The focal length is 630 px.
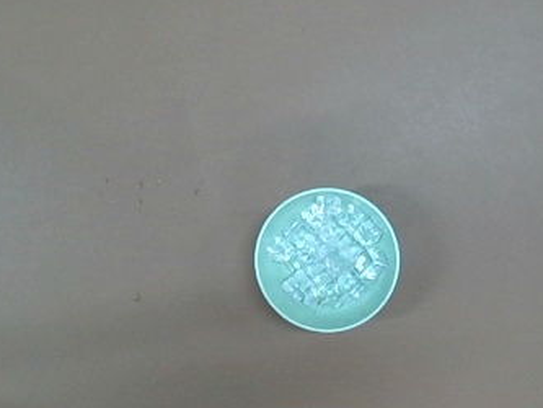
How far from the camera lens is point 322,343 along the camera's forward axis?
2.079 feet

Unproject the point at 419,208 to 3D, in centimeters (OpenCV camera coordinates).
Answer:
(14.7, 0.4, 61.5)

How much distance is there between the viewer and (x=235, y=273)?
0.645 metres

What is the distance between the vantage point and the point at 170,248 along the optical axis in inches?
25.78

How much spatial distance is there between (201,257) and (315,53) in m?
0.232

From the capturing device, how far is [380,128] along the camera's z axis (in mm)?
619

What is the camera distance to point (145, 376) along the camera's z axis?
663mm

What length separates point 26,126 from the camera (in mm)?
672

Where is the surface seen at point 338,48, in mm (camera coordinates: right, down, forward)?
(66, -152, 623)

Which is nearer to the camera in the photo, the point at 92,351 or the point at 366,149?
the point at 366,149

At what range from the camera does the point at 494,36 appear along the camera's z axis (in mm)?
599

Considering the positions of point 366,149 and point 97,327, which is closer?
point 366,149

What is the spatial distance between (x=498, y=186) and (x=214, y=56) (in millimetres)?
307

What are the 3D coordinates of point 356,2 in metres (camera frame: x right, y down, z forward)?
(0.083, -0.195, 0.619)

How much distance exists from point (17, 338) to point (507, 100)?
21.80 inches

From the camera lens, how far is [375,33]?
617 mm

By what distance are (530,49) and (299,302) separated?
1.092 feet

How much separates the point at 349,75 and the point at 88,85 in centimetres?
25.9

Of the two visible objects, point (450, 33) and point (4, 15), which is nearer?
point (450, 33)

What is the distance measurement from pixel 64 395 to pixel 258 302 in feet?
0.745

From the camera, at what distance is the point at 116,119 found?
0.659 m
